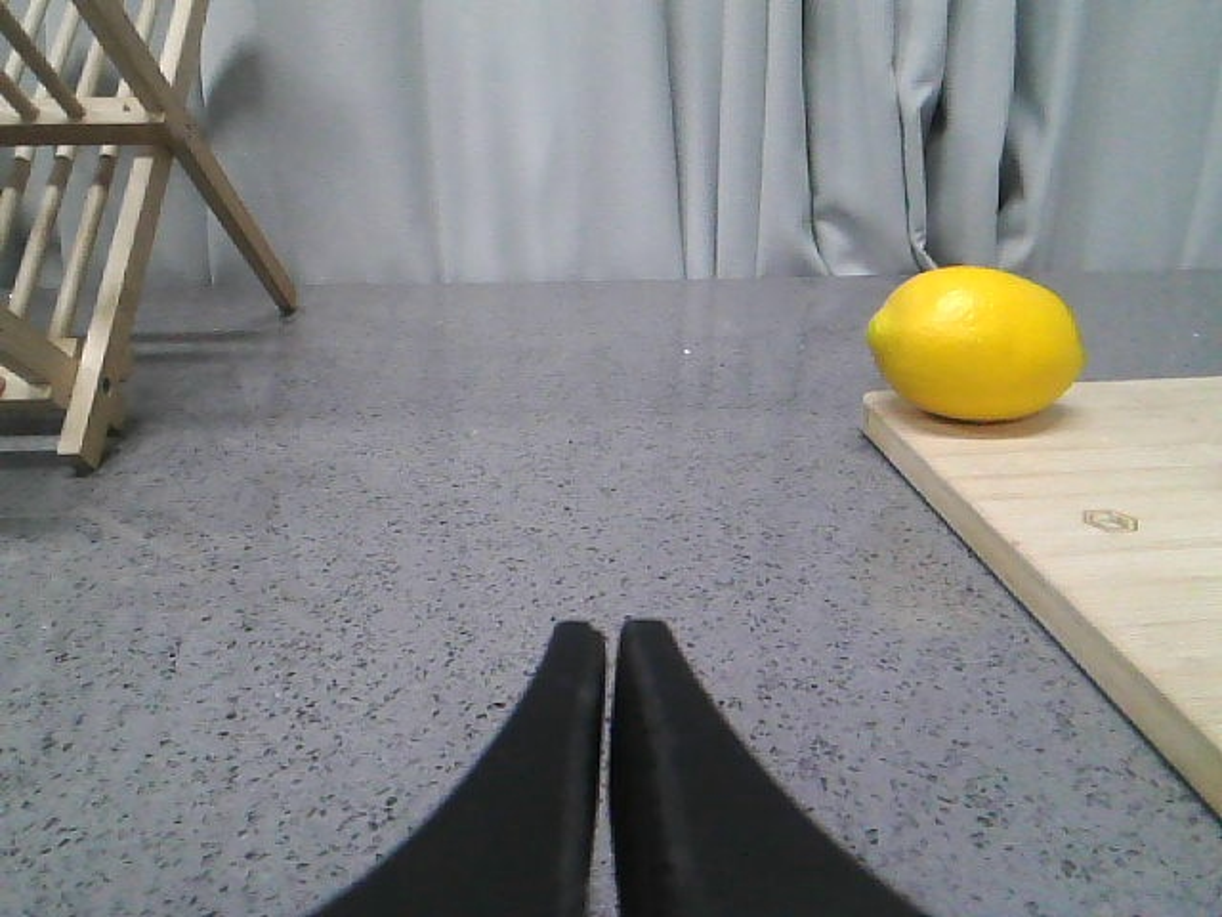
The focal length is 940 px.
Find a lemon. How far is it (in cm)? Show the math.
Pixel: (974, 341)
Edge pixels: (976, 266), (976, 421)
Apparent span = 421 - 266 = 155 px
Actual span ≈ 6.3 cm
Distance = focal length × actual span / apparent span = 940 × 6.3 / 155 = 38.2 cm
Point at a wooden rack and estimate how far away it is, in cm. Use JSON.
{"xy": [96, 211], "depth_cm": 48.1}
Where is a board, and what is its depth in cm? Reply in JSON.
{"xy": [1096, 554], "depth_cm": 30.0}
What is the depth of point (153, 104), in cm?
46.5
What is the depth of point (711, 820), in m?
0.071
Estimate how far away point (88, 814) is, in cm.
22.6
